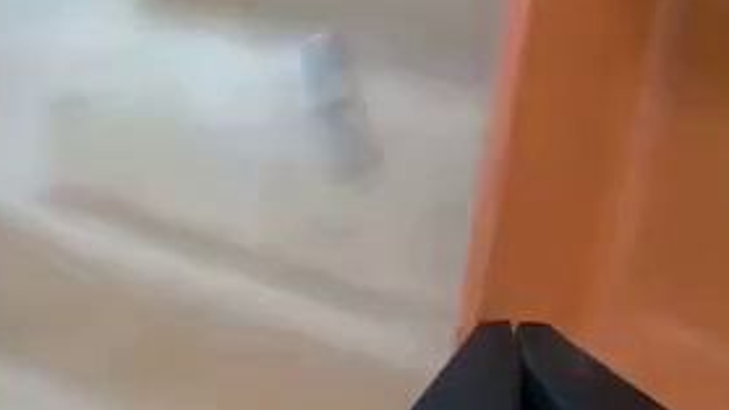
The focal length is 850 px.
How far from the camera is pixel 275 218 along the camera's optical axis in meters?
0.178

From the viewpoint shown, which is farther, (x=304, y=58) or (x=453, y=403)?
(x=304, y=58)

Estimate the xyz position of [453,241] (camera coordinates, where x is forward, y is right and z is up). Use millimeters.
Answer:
(163, 18, -7)

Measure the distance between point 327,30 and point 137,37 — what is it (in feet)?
0.148

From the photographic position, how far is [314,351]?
0.589 feet

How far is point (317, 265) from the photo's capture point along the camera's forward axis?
6.94 inches

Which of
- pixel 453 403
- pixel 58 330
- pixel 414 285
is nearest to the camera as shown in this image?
pixel 453 403

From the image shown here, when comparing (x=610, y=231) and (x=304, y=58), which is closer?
(x=610, y=231)

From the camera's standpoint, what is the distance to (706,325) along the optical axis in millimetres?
142

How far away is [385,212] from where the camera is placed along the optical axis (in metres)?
0.168

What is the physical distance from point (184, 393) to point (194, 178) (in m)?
0.050

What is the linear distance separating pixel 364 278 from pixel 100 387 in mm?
76

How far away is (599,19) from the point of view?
0.444 ft

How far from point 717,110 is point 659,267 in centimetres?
2.9

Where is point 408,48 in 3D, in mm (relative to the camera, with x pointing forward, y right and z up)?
(160, 9, 29)

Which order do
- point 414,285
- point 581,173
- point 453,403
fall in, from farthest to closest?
point 414,285, point 581,173, point 453,403

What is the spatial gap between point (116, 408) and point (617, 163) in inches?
5.16

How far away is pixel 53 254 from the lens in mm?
205

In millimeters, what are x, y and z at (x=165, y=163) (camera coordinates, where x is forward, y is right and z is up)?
(188, -42, 9)

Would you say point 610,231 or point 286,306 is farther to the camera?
point 286,306

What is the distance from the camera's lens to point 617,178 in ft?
0.474

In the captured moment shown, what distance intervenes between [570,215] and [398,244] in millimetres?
40

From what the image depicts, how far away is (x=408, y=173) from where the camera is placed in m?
0.164
